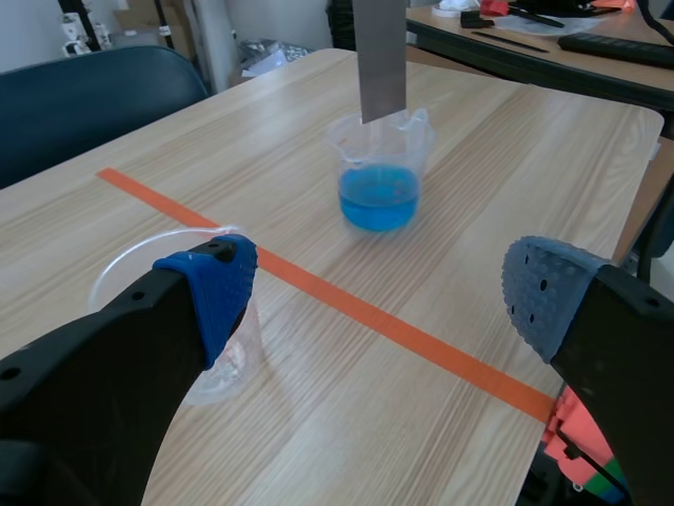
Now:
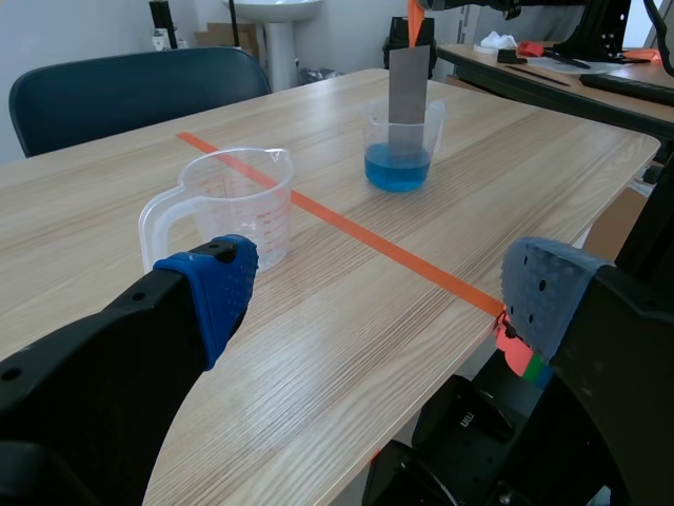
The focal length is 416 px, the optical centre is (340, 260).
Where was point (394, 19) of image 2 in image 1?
out of view
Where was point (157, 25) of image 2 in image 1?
[65, 10]
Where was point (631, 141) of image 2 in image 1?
[632, 120]
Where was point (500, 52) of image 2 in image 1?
[463, 14]
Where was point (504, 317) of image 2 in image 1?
[557, 425]
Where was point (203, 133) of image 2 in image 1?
[131, 167]
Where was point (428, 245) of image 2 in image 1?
[436, 311]
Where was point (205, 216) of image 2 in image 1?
hidden
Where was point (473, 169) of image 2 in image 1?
[466, 182]
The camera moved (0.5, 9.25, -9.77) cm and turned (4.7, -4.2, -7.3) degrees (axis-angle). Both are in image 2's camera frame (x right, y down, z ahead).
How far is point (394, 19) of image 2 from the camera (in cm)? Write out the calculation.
Same point in image 1: out of view, so can't triangulate
Estimated depth ≈ 292.3 cm
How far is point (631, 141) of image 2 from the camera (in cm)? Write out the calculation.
Same point in image 1: (632, 120)
Lens distortion: small
Corrected for the turn = (632, 120) rotated by (-4.7, 4.2, 7.3) degrees = (687, 191)
Parallax in x = 687 − 631 = 56 px
Pixels from centre = 687 − 340 = 347 px
Depth = (focal length × move right − pixels from centre × move ahead) / parallax = (416 × 0.5 − 347 × (-9.77)) / 56 = (208 − (-3390.19)) / 56 = 3598.19 / 56 = 64.3 cm
